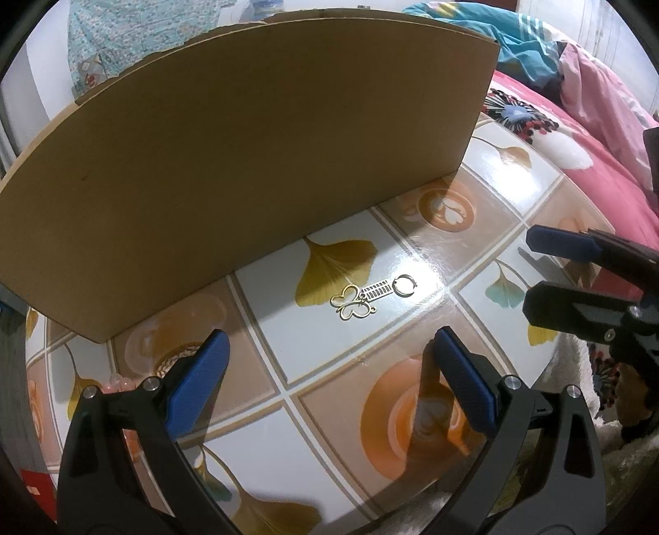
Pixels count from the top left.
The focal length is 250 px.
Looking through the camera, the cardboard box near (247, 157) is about 8.2 cm away.
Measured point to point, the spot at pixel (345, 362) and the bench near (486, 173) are 18.4 cm apart.
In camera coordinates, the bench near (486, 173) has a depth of 17.4 cm.
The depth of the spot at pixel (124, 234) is 7.3 cm.
